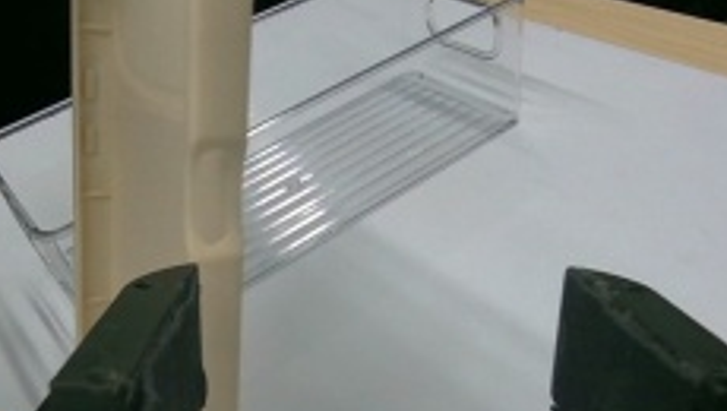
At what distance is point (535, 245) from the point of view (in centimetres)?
30.9

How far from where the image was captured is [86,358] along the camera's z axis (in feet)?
0.234

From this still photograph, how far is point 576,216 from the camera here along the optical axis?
321 millimetres

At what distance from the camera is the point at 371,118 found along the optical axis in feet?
1.343

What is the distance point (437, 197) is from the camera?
1.133 feet

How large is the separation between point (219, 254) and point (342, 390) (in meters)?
0.143

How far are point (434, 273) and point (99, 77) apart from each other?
0.170 metres

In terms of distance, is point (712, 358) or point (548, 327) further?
point (548, 327)

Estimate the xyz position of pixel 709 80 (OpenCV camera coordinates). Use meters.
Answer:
(0.189, -0.067, 0.396)

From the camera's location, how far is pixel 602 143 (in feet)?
1.193

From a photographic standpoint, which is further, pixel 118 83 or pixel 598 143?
pixel 598 143

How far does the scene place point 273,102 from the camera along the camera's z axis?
44.3cm

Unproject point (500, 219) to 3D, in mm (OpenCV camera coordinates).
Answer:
(63, 7, 326)

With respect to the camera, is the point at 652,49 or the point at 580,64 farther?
the point at 652,49

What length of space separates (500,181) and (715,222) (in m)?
0.096

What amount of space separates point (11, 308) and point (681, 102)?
1.184 feet

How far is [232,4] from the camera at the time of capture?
0.402 ft
